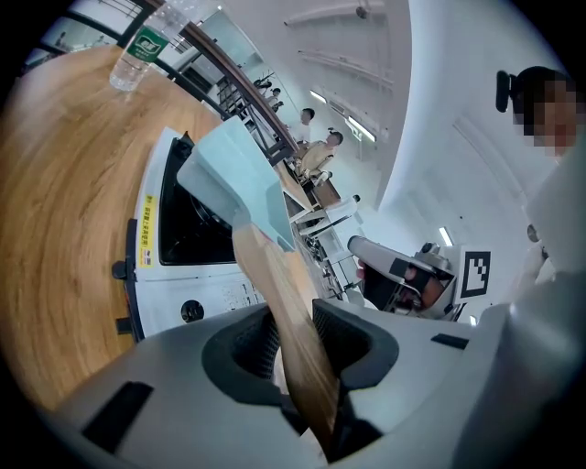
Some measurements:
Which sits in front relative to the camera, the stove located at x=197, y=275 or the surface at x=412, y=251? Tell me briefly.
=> The closer one is the stove located at x=197, y=275.
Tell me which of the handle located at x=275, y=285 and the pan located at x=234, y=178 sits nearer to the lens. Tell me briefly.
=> Looks like the handle.
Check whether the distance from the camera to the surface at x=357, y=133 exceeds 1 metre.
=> Yes
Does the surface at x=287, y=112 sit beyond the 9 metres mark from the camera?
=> No
